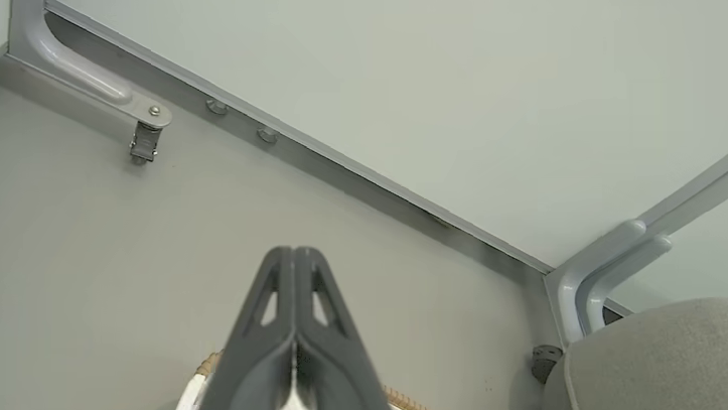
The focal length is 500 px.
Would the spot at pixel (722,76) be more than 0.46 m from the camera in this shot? yes
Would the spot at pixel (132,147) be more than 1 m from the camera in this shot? no
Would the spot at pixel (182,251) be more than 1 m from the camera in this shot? no
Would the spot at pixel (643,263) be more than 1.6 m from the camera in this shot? no
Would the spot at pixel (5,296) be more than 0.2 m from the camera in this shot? yes
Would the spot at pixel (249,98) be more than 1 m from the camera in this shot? no
